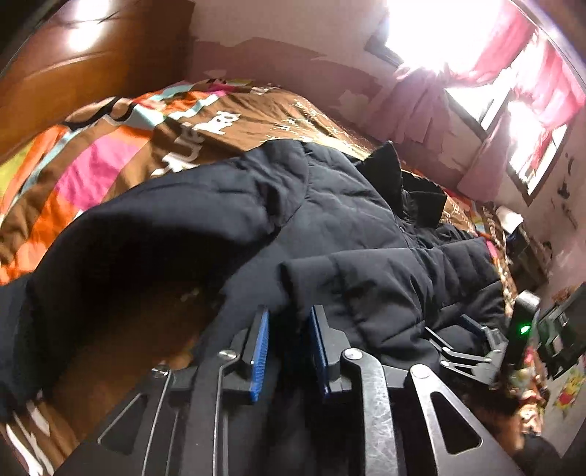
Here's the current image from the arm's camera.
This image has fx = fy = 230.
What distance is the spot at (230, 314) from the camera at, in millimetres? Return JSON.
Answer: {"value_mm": 120}
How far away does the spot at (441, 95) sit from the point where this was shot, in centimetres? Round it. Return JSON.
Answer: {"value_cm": 72}
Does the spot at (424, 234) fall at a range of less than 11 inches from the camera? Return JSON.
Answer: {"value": false}
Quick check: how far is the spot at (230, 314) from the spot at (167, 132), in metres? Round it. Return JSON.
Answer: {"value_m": 0.36}
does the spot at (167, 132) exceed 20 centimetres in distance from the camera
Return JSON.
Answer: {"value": true}
